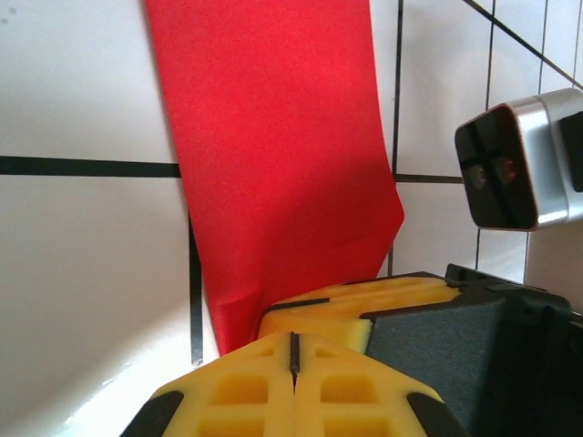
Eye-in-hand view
point (240,76) depth from viewpoint	4 inches
which nearer point (124,402) vs point (403,188)	point (124,402)
nearer item, point (387,187) vs point (257,208)	point (257,208)
distance from camera to point (582,97)	4 inches
point (528,108) depth from viewpoint	4 inches
